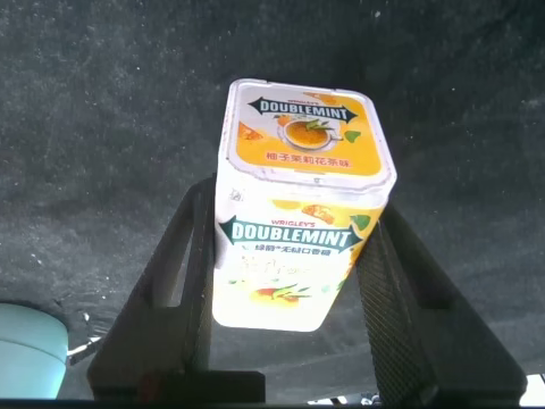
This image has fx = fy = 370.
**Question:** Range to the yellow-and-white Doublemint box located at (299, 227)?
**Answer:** Around 104 millimetres.

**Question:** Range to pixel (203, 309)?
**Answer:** Around 89 millimetres.

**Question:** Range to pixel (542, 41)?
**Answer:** Around 94 millimetres.

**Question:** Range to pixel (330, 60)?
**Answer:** Around 99 millimetres.

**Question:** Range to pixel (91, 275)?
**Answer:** Around 193 millimetres.

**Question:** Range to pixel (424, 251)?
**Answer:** Around 104 millimetres.

